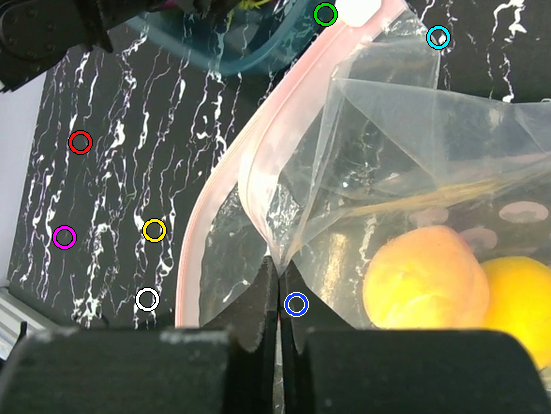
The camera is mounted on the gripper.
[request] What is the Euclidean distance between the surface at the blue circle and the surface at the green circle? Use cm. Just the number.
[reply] 38
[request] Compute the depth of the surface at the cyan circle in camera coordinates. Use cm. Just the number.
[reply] 33
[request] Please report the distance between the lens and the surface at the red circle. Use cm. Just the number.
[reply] 59
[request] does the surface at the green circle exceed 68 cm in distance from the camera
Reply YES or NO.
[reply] NO
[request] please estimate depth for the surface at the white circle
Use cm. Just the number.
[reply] 48
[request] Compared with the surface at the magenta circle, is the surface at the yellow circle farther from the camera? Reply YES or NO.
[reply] NO
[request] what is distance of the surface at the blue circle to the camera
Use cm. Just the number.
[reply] 9
